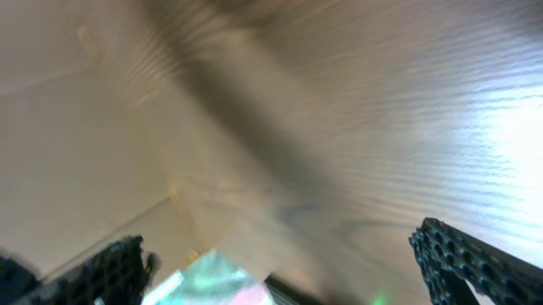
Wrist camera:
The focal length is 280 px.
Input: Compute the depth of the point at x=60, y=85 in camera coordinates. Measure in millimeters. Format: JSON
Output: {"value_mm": 598}
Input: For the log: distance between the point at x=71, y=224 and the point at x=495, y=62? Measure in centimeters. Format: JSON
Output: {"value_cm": 77.4}
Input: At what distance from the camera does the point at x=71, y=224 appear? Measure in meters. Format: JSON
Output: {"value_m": 0.623}
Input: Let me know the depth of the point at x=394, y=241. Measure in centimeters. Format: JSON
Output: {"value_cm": 23.3}
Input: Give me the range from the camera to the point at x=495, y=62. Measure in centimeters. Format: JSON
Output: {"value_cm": 12.6}
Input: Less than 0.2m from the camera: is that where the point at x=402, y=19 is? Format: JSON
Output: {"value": true}
